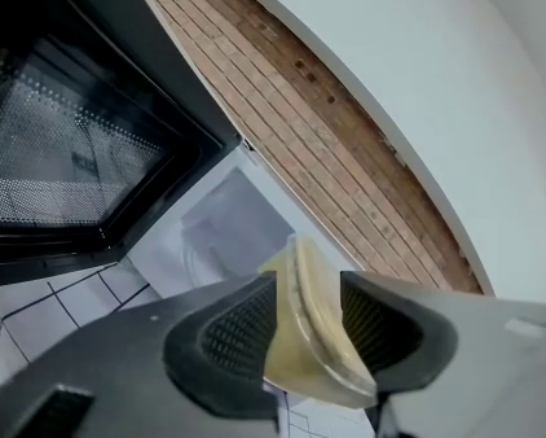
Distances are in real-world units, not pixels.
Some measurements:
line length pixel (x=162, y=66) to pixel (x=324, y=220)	26.5 inches
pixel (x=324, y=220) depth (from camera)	27.5 inches
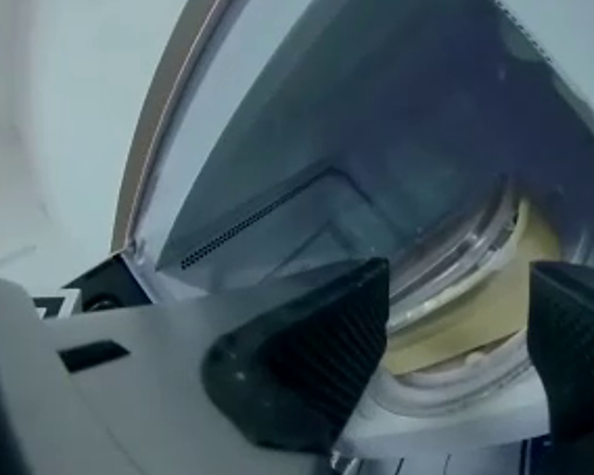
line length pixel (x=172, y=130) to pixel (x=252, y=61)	2.7 inches
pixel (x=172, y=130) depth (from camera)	6.3 inches
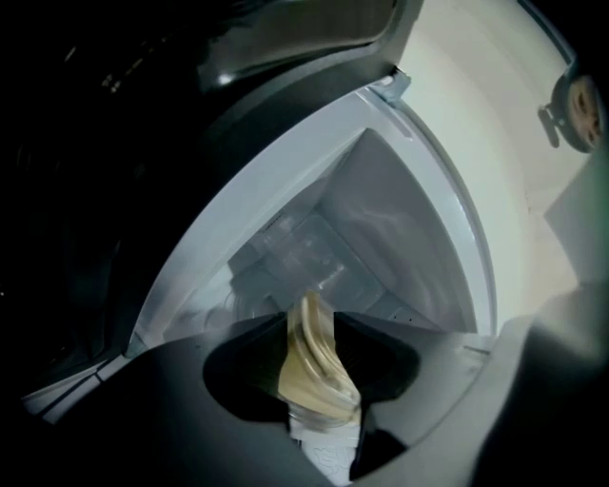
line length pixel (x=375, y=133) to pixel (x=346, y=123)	0.6 inches
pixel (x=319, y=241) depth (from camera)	13.1 inches
